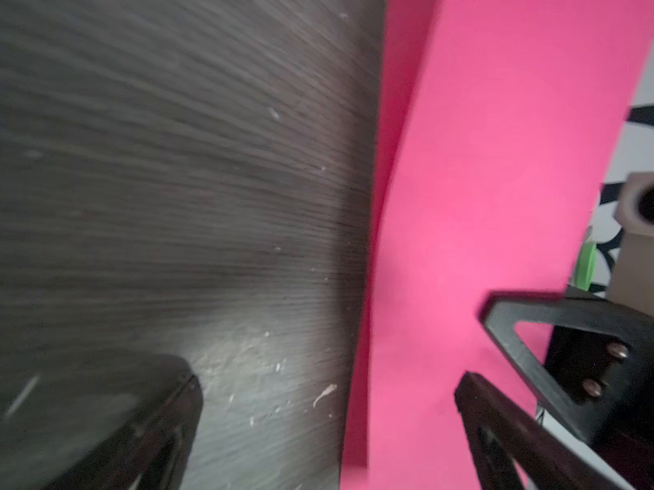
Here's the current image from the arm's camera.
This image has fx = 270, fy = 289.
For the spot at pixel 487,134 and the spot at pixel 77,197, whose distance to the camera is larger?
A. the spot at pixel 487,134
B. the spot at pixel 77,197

A

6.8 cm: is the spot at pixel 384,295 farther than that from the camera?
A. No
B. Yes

B

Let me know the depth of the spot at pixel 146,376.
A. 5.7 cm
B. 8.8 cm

B

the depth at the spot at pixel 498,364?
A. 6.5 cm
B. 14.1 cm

B

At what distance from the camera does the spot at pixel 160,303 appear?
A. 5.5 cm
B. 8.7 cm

B

